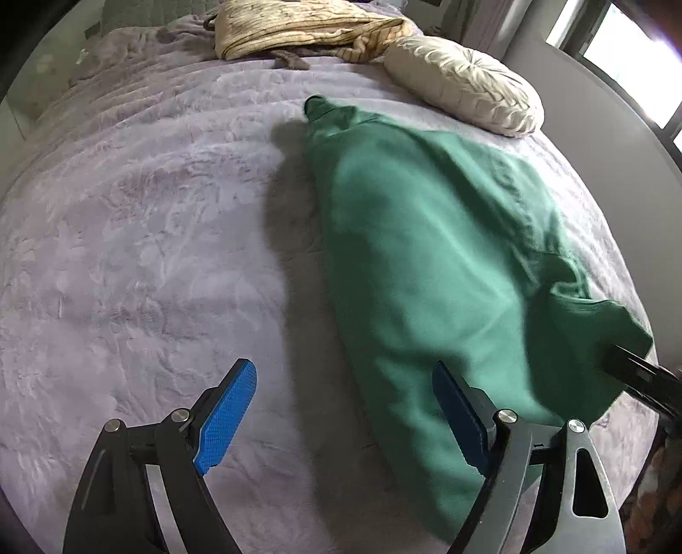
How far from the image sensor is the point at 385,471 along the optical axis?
0.495 feet

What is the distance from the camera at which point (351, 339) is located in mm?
165

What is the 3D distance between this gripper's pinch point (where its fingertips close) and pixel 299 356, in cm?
5.5

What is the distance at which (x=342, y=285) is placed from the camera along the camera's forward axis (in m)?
0.177

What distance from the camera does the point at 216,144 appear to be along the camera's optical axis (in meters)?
0.238

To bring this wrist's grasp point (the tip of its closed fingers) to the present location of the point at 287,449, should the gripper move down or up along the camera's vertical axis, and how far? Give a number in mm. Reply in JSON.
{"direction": "down", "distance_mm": 70}

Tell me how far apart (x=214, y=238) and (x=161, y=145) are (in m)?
0.188

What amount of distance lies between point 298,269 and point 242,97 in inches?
12.42

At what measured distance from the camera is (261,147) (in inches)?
9.71

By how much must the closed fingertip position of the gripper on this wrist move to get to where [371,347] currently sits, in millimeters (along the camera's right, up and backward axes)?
(17, 2, -21)

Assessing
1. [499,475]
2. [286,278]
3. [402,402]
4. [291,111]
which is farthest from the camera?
[291,111]

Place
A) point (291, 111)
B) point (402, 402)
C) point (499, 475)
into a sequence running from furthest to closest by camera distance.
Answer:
point (291, 111), point (402, 402), point (499, 475)

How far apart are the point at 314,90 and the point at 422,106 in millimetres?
197

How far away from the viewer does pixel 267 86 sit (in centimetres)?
32.1

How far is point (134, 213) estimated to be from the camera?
7.56 inches

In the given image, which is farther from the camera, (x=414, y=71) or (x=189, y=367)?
(x=414, y=71)

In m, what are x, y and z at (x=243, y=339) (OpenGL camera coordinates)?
(-0.070, -0.034, -0.173)

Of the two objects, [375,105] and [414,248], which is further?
[375,105]

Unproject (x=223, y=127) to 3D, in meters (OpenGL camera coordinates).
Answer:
(-0.147, 0.202, -0.255)

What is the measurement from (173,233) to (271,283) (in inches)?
4.04

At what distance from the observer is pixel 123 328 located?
15.5 centimetres

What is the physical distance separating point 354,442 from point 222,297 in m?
0.138

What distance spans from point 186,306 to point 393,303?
5.81 inches

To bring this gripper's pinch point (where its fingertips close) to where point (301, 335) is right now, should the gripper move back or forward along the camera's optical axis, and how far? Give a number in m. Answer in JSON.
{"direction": "forward", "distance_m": 0.051}

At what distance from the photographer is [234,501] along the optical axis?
12.9cm

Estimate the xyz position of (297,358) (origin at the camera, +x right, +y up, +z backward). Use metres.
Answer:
(-0.031, -0.046, -0.175)

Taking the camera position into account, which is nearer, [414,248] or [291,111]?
[414,248]
